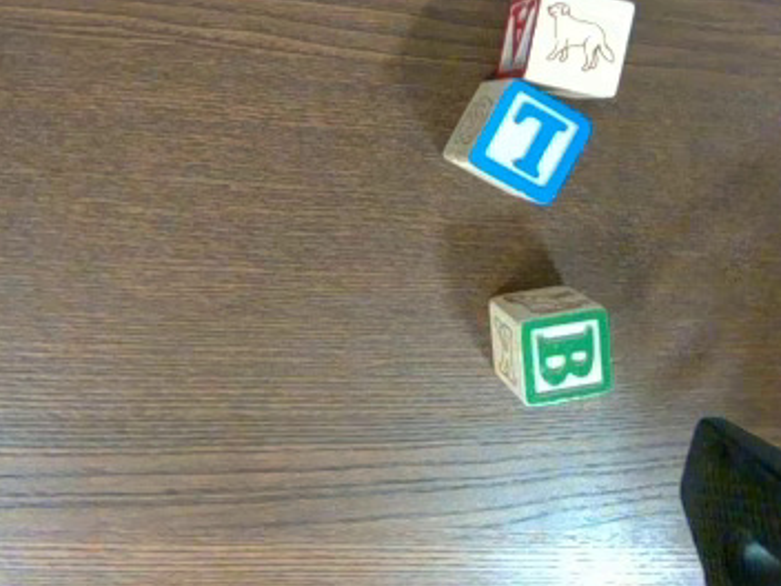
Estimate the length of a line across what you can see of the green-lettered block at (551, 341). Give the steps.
Actual span ≈ 3.8 cm
Endpoints: (543, 288), (560, 400)
Span in the image = √((560 - 543)² + (400 - 288)²) = 113 px
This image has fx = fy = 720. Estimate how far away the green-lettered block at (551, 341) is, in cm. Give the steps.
Distance = focal length × actual span / span in the image = 720 × 3.8 / 113 = 24.2 cm
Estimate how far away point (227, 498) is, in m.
0.260
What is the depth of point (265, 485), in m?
0.260
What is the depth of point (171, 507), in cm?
25.8
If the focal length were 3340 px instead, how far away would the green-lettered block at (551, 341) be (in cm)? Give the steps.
Distance = focal length × actual span / span in the image = 3340 × 3.8 / 113 = 112.3 cm
